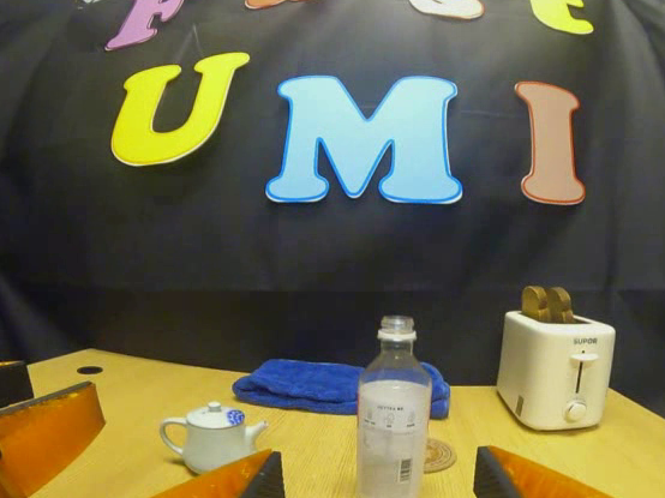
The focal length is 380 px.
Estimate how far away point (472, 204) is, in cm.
65.8
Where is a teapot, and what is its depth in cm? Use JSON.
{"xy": [213, 437], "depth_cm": 30.8}
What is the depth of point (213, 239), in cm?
65.7
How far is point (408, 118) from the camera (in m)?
0.650
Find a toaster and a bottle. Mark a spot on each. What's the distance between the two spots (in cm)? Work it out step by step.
Toaster: pixel (556, 370), depth ≈ 42.7 cm
Bottle: pixel (394, 419), depth ≈ 26.2 cm
Gap in the image plane ≈ 20.9 cm
Depth gap = 42.7 − 26.2 = 16.5 cm
Distance = √(gap in the image plane² + depth gap²) = √(20.9² + 16.5²) = 26.6 cm
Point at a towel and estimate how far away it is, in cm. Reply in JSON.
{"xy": [315, 385], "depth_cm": 55.0}
